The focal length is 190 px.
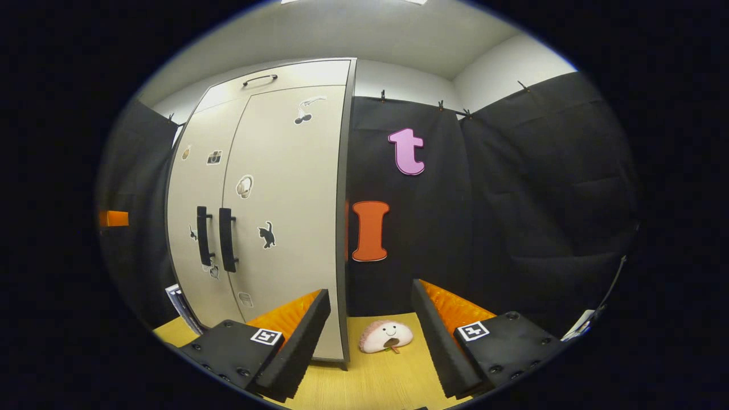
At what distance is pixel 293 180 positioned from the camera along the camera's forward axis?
13.42 inches

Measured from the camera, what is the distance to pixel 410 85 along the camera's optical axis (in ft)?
4.29

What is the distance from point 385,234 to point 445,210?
1.152ft

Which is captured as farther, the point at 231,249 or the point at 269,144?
the point at 269,144

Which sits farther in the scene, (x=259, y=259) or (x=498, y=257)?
(x=498, y=257)

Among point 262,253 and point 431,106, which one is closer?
point 262,253

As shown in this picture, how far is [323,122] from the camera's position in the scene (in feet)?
1.18

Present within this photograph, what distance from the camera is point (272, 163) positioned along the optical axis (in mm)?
334

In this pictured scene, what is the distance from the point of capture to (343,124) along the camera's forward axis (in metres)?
0.36

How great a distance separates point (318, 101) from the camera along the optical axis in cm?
36.0

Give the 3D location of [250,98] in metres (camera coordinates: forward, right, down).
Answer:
(0.328, -0.312, -0.345)

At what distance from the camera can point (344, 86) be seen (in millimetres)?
372

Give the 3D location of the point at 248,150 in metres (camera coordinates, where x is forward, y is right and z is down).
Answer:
(0.325, -0.260, -0.150)

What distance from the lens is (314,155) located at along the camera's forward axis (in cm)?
35.1

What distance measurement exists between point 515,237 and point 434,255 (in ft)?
1.44

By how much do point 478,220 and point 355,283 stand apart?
755mm

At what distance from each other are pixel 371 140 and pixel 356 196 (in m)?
0.38
